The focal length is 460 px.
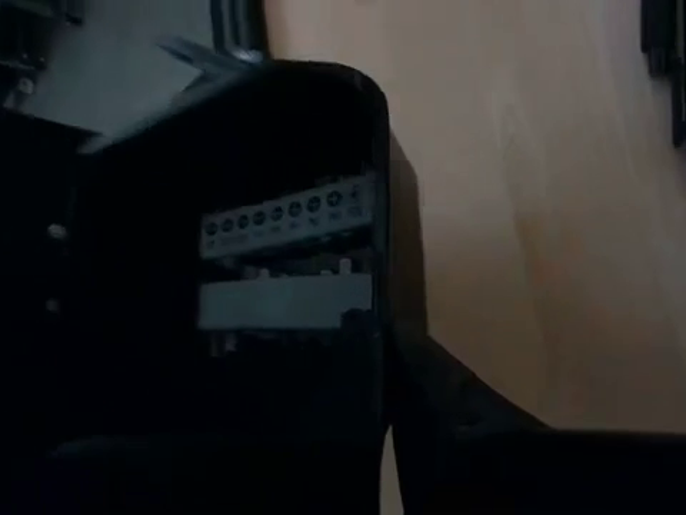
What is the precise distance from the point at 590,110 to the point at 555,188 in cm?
3.1

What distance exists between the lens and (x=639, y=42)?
16.5 cm

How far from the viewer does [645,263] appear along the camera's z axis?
0.528 ft

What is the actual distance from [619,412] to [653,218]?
0.069 m

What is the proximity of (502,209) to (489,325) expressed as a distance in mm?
50

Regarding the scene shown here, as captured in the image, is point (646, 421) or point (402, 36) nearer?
point (646, 421)

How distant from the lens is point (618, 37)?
0.169 m

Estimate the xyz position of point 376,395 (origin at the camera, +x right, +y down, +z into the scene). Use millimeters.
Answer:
(5, 21, 70)

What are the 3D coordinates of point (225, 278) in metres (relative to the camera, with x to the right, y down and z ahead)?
(-0.048, 0.009, 0.189)

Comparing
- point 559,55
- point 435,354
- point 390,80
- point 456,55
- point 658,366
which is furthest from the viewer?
point 390,80

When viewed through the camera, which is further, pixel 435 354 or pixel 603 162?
pixel 603 162

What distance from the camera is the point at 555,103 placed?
185 millimetres

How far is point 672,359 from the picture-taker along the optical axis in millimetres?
154

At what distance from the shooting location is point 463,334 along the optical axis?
209mm

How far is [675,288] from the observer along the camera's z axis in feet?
0.508

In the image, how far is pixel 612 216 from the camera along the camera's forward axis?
0.553ft

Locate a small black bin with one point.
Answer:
[289,172]
